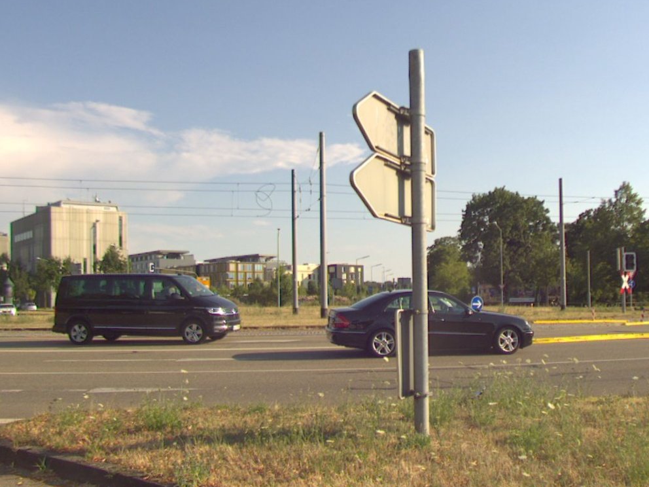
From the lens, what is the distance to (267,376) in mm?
10971

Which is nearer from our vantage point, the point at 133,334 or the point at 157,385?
the point at 157,385

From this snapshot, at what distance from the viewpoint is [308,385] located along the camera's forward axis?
396 inches

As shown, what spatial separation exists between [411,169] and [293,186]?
34369 mm

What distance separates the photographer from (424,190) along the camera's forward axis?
5.78 m

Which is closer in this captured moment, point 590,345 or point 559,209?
point 590,345

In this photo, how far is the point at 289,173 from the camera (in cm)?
4022

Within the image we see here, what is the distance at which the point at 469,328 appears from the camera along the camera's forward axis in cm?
1400

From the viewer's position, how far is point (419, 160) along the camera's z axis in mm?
5730

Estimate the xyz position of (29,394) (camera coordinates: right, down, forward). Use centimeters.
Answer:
(-426, 213, 963)

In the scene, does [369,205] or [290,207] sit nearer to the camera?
[369,205]

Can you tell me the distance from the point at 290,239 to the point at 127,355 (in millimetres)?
25109

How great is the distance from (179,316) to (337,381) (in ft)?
28.3

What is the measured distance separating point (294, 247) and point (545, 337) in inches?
953

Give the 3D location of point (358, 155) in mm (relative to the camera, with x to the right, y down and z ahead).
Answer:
(275, -662, 5116)

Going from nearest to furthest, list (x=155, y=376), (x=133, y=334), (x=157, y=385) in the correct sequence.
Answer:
(x=157, y=385) < (x=155, y=376) < (x=133, y=334)

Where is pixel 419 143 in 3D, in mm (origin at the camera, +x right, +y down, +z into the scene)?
(839, -851, 5764)

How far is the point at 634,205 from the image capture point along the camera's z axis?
2709 inches

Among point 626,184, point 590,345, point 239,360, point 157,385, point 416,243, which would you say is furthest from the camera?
point 626,184

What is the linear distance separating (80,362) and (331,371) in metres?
5.75

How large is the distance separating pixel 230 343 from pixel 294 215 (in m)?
22.9

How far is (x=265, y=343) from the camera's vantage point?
55.9 feet

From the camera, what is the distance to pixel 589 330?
67.4 feet
